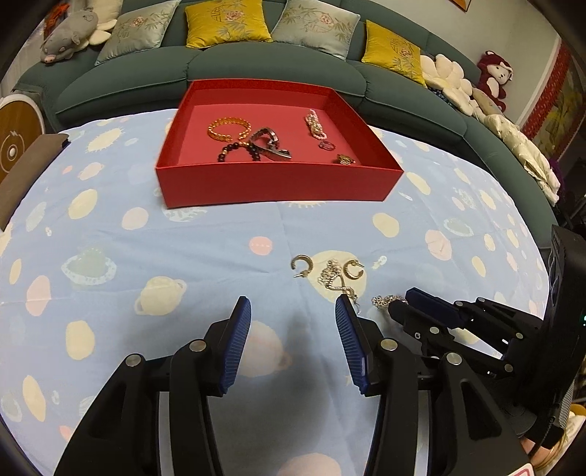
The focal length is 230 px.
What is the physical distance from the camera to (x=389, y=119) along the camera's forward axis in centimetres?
84.1

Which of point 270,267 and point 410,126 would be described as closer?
point 270,267

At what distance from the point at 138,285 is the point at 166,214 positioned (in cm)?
7.3

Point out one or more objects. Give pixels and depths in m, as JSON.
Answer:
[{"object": "red box", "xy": [271, 185], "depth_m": 0.195}]

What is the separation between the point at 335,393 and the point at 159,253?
174 mm

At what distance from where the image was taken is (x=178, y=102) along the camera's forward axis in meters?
0.68

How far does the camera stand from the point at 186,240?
17.6 centimetres

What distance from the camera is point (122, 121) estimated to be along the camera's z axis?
0.26 meters

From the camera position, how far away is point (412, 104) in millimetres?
775

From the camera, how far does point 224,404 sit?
0.12 meters

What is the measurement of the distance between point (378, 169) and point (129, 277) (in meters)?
0.24

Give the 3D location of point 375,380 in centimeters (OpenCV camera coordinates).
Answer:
(2.8, 4.6, 6.5)

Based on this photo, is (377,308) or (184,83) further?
(184,83)

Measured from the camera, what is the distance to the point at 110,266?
14.6 cm

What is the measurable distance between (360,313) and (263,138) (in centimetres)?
23.7

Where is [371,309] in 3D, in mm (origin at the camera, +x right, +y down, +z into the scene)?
(64, 53, 177)

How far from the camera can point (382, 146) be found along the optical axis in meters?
0.24

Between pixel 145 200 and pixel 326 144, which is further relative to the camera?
pixel 326 144
